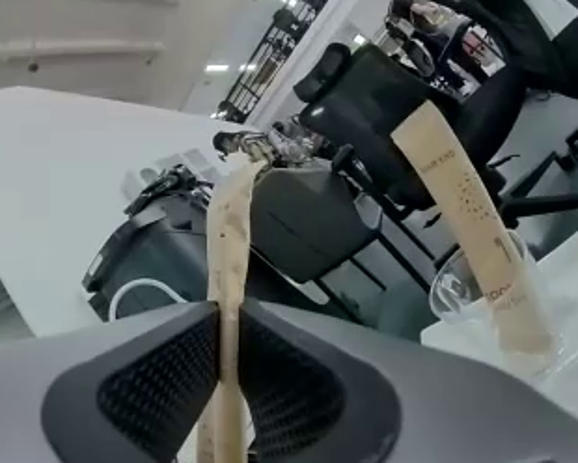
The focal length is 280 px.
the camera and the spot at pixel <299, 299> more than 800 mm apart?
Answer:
yes
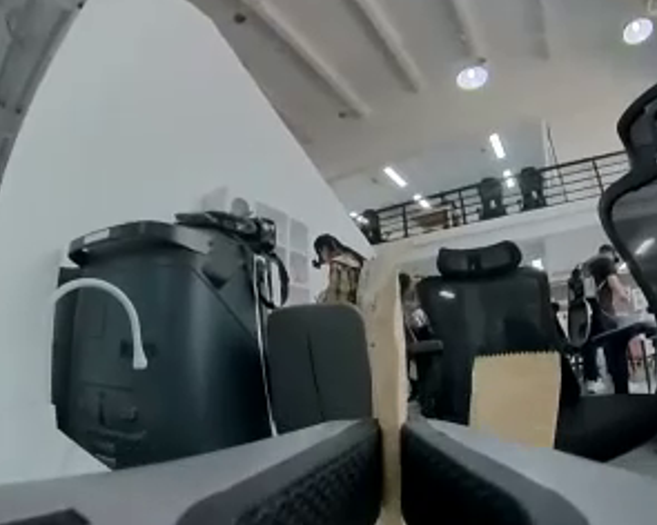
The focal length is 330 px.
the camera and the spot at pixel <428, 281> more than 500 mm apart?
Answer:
yes
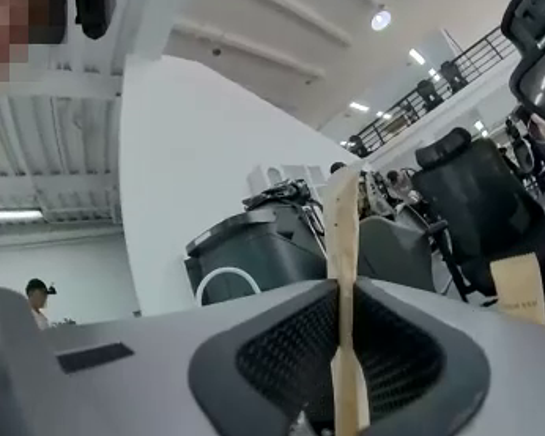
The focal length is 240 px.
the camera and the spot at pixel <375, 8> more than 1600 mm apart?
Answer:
yes
